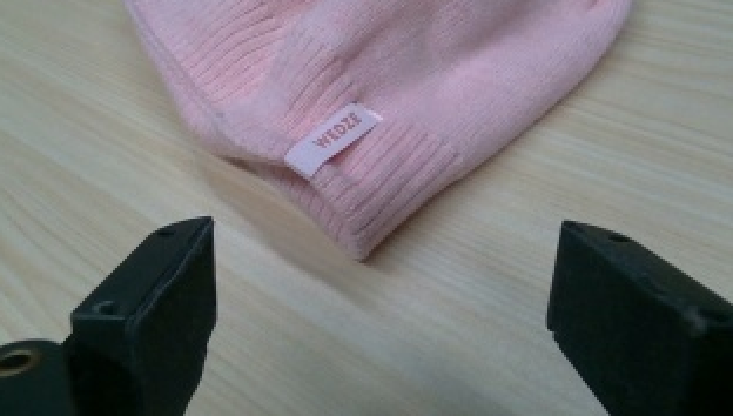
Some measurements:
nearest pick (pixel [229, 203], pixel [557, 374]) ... pixel [557, 374]
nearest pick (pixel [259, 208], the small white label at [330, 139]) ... the small white label at [330, 139]
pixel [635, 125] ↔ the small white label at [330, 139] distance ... 11 cm
